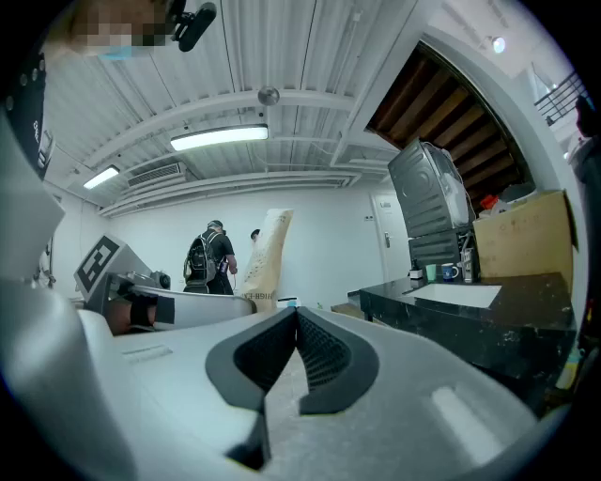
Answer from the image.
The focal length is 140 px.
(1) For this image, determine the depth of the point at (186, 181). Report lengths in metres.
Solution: It's 1.971 metres away.
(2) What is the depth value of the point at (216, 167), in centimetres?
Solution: Around 216.6 centimetres.
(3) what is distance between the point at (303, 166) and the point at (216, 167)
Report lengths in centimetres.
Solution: My estimate is 159.3 centimetres.
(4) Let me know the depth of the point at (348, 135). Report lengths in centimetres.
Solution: The camera is 160.7 centimetres from the point at (348, 135).
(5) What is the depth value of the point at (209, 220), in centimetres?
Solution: Around 242.6 centimetres.
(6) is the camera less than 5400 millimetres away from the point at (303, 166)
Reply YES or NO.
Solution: YES
